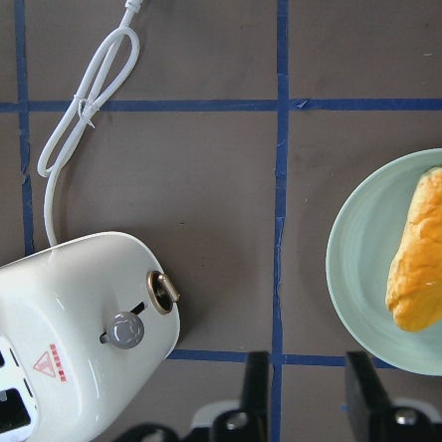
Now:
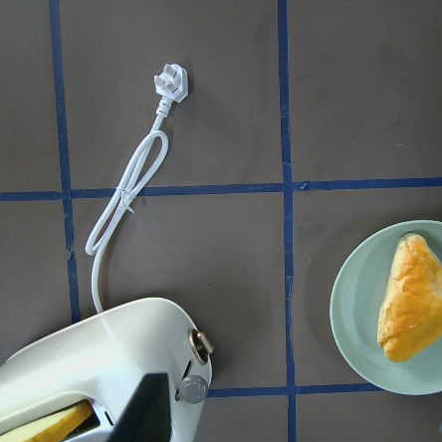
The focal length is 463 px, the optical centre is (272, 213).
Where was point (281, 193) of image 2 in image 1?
[274, 113]
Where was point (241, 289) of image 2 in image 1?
[221, 230]
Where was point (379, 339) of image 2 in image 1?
[388, 301]
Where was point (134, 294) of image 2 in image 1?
[95, 228]
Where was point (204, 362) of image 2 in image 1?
[166, 312]
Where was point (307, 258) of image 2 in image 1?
[303, 195]
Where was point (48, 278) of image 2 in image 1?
[0, 204]
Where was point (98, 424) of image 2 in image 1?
[2, 364]
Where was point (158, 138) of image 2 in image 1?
[127, 38]
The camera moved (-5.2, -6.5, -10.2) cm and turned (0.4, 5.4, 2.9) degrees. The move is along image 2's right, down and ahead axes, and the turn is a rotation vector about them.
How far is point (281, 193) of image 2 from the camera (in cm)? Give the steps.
In image 1: (274, 113)
Lens distortion: small
Without the rotation = (274, 113) rotated by (-0.4, -5.4, -2.9) degrees = (225, 117)
Parallax in y = 117 - 193 = -76 px
Pixels from centre = 117 - 213 = -96 px
Depth = (focal length * move down - pixels from centre * move ahead) / parallax = (463 * (-6.5) - (-96) * (-10.2)) / (-76) = (-3009.5 - 979.2) / (-76) = -3988.7 / (-76) = 52.5 cm
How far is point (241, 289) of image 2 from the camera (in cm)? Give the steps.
In image 1: (221, 230)
Lens distortion: small
Without the rotation = (221, 230) rotated by (-0.4, -5.4, -2.9) degrees = (177, 237)
Parallax in x = 177 - 241 = -64 px
Pixels from centre = 177 - 272 = -95 px
Depth = (focal length * move right - pixels from centre * move ahead) / parallax = (463 * (-5.2) - (-95) * (-10.2)) / (-64) = (-2407.6 - 969) / (-64) = -3376.6 / (-64) = 52.8 cm
